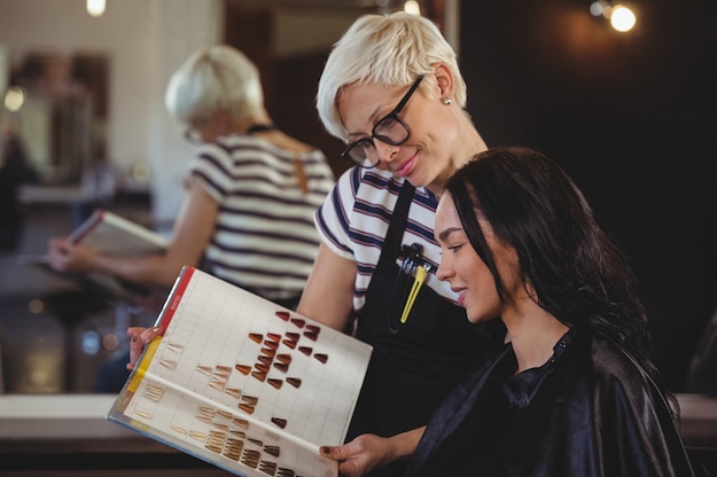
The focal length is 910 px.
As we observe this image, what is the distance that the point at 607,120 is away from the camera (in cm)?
343

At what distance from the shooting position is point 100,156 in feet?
32.8

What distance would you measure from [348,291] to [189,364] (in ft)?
1.43

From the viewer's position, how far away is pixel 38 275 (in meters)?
8.30

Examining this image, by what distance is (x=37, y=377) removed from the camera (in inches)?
199

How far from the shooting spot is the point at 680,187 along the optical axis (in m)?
3.39

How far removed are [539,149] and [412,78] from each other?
1.76m

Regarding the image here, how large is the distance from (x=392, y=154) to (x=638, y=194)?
1.92m

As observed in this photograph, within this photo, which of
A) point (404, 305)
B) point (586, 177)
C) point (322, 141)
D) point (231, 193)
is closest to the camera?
point (404, 305)

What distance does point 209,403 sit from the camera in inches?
63.7

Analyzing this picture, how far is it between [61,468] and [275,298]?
884 millimetres

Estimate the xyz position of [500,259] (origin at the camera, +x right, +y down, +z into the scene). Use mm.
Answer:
(248, 37, 1579)

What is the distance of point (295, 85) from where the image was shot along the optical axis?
686cm

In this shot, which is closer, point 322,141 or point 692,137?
point 692,137

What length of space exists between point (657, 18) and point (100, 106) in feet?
25.7

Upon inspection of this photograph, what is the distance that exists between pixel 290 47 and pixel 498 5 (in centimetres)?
450

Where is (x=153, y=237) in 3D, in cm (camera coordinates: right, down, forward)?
(-72, 0, 317)

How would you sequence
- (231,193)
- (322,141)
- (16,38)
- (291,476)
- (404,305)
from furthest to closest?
(16,38) → (322,141) → (231,193) → (404,305) → (291,476)

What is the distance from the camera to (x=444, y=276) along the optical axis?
5.31 ft

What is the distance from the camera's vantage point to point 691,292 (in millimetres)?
3450

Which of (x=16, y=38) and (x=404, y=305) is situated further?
(x=16, y=38)

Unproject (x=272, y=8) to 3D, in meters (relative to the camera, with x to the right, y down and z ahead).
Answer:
(-0.64, -1.70, 6.70)

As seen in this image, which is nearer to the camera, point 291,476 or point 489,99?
point 291,476
